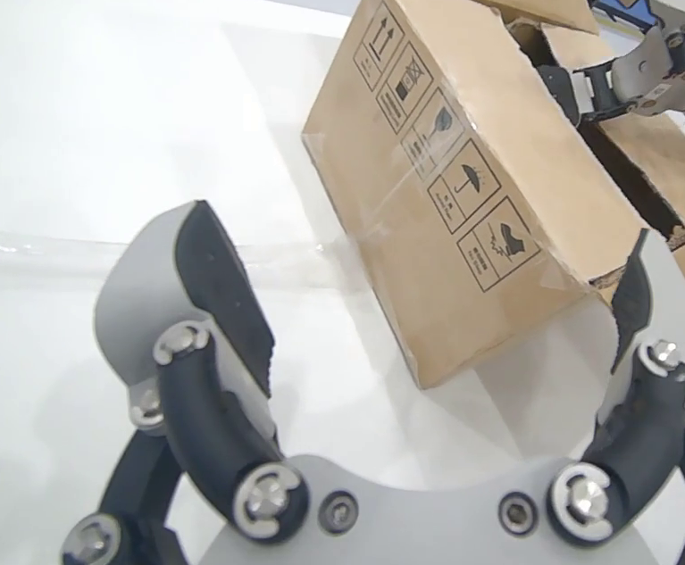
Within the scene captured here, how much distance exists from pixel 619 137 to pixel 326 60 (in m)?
0.312

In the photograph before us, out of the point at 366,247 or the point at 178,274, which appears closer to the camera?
the point at 178,274

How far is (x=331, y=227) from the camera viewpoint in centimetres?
34.9

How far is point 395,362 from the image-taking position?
31.5 centimetres

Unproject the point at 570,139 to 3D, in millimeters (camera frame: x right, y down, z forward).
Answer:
(138, -86, 232)

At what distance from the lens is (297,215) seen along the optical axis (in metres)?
0.342

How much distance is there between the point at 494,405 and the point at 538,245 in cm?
17.7

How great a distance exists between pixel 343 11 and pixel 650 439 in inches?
76.82

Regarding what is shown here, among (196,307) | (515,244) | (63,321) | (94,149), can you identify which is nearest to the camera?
(196,307)

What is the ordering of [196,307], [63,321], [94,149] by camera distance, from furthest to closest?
[94,149], [63,321], [196,307]

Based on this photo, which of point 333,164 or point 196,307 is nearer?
point 196,307

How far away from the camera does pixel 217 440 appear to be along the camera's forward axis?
78 mm

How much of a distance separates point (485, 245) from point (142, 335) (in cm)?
17.3

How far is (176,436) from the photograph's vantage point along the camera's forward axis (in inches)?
3.12

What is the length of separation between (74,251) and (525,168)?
26.0 cm

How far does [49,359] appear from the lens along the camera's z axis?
248mm

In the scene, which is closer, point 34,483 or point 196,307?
point 196,307

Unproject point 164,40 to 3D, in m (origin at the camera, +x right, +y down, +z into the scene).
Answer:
(-0.156, -0.209, 0.371)

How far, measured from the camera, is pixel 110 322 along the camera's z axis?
92 mm

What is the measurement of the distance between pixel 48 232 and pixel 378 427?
0.748 ft

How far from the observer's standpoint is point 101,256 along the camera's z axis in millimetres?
278

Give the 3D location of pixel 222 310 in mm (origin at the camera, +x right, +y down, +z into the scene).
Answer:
(-25, 6, 101)

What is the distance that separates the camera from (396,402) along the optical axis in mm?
302
